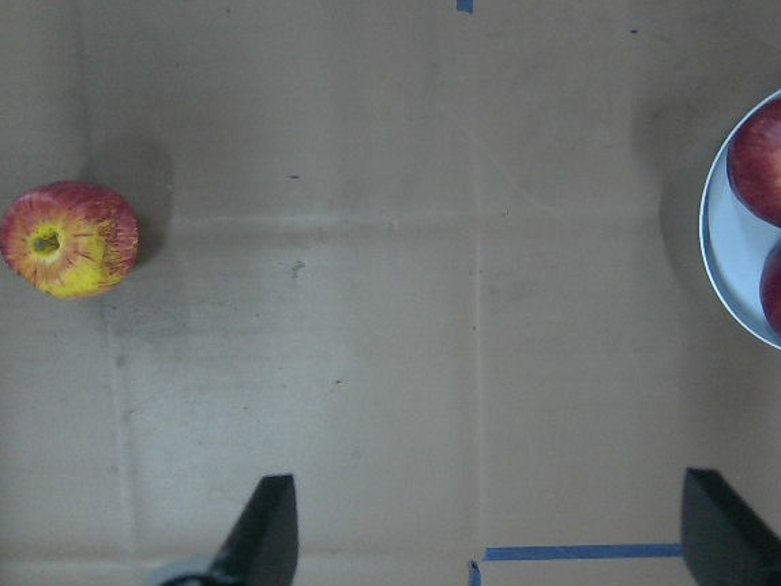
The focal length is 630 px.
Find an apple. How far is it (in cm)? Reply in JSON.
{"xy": [68, 232], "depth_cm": 35.8}
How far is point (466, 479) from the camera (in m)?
0.437
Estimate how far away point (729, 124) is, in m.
0.409
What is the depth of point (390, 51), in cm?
40.5
